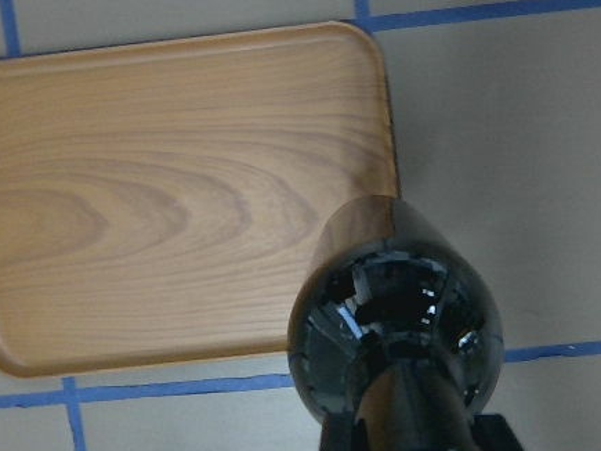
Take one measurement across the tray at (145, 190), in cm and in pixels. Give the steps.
Physical size ~ 22.4 cm
Opposite edges: (154, 43), (190, 359)
Size in the image = sqrt((190 - 154)**2 + (359 - 43)**2) = 318 px
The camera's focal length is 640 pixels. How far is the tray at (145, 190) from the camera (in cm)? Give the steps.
Distance from the camera = focal length * physical size / size in the image = 640 * 22.4 / 318 = 45.1 cm
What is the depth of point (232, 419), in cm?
47.2
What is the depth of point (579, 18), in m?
0.434
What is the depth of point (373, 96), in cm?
43.9
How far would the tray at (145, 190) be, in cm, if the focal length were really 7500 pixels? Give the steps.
Distance from the camera = focal length * physical size / size in the image = 7500 * 22.4 / 318 = 528.3 cm
